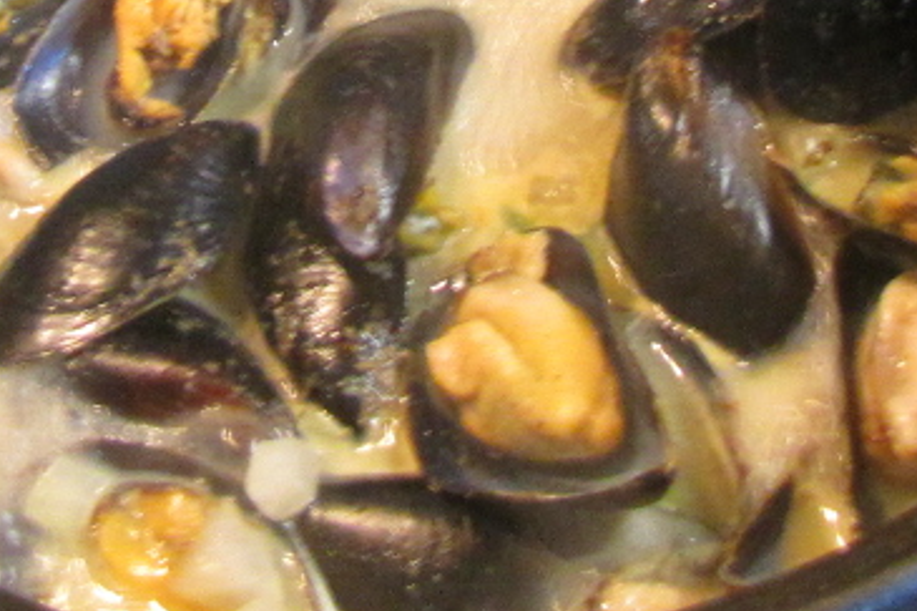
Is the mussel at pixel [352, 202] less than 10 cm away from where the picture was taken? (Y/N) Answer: N
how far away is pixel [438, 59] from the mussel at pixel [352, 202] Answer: 3 cm
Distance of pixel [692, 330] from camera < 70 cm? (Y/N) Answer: Y
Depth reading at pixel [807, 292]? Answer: 32 cm
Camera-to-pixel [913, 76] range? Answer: 33 cm
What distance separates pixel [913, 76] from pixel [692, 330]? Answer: 5 cm
